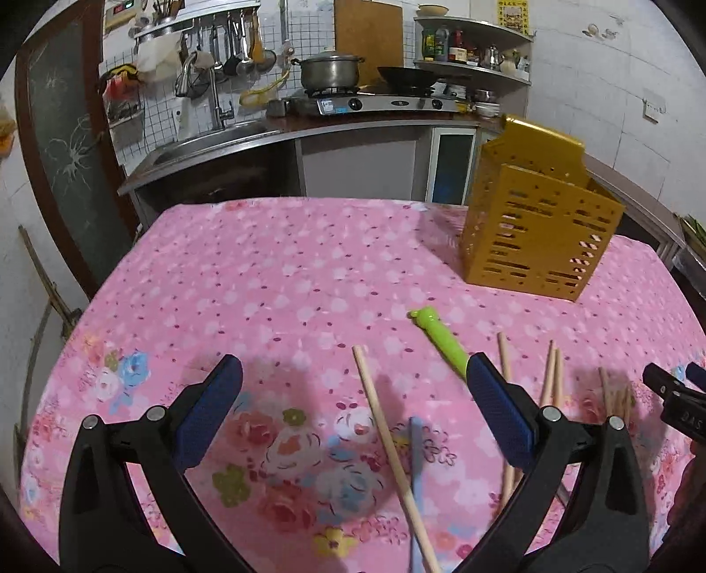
The distance between the lens and the spot at pixel (319, 368) is 19.6 centimeters.
The distance between the lens and the spot at pixel (325, 132) is 81.7 centimeters.
The distance between the lens and the spot at pixel (452, 144) is 110.5 centimeters.
The distance between the lens and the spot at pixel (509, 321) is 22.5 centimeters.
The distance between the lens and the spot at pixel (498, 344) is 20.8 centimeters.
